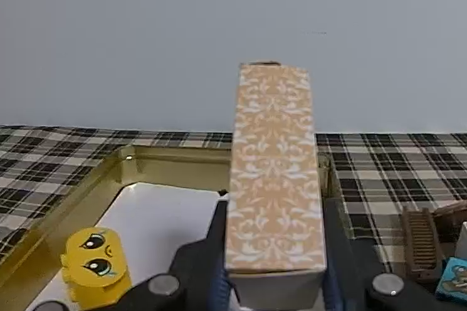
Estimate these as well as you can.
Input: If this photo were rotated 90 degrees clockwise, would the yellow face block seen at [93, 262] end up below or above the brown comb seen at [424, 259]?
Output: above
Input: If the brown comb were nudged slightly to the right in the image, would the gap between it and the yellow face block seen at [93, 262] in the photo shrink?
Output: no
Input: Which way should I slide the picture under the crop box to centre the gold tray seen at [5, 293], right or left?
Output: right
